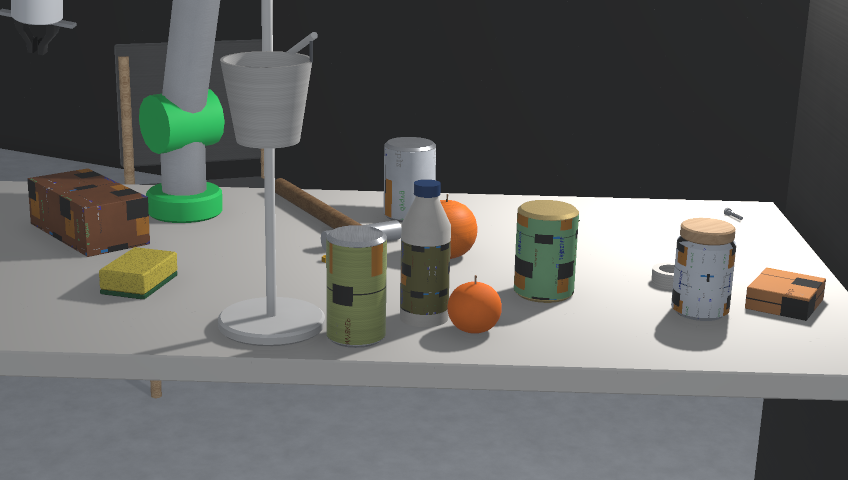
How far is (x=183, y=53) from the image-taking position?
5.688 feet

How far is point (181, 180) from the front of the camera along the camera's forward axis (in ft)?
5.945

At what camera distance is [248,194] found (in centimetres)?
195.5

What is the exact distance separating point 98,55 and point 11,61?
0.481 meters

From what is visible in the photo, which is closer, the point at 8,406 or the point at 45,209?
the point at 45,209

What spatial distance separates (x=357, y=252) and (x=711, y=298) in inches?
16.76

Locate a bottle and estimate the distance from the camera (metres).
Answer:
(425, 258), 1.439 metres

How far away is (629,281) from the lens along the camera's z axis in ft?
5.335

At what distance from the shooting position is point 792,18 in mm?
4050

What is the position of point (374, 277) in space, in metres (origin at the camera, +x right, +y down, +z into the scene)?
(-0.053, 0.040, 1.382)

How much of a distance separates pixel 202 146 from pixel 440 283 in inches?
20.67

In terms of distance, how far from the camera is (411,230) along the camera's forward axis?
1.435m

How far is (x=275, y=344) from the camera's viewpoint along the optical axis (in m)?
1.400

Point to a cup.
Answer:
[267,96]

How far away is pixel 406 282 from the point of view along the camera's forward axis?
1.458m

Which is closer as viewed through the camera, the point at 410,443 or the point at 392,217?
the point at 392,217

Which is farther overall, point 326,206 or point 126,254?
point 326,206

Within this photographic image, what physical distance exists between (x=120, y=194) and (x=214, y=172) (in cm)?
354.1

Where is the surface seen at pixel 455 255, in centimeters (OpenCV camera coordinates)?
(4.1, 2.0, 167.1)
